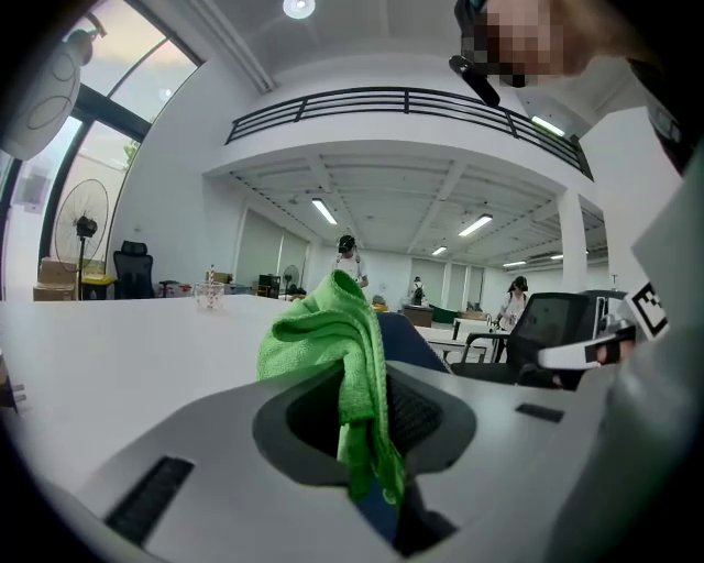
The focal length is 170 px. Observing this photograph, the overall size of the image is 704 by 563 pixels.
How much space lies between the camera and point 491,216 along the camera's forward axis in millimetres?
2271

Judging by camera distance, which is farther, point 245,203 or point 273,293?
point 273,293

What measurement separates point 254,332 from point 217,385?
0.703 feet

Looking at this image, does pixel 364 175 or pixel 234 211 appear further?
pixel 234 211

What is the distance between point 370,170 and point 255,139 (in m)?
1.767

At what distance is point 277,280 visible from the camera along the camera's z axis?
3.910 metres

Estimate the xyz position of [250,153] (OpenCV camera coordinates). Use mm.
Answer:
(-1428, -1756, 1701)

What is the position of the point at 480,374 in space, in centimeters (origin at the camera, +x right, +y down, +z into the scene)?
(73.8, 54.9, 76.9)

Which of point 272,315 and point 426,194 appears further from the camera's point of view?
point 426,194

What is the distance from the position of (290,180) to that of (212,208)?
5.066 ft

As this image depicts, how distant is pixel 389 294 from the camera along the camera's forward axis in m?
5.573

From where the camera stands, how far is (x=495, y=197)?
84.25 inches

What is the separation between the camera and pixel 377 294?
5.640 metres

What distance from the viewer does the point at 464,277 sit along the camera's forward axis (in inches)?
188.42

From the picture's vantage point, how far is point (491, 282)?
461.1cm

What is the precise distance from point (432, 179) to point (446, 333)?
2234 millimetres

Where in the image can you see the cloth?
(330, 341)

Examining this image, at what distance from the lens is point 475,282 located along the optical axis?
15.438 ft
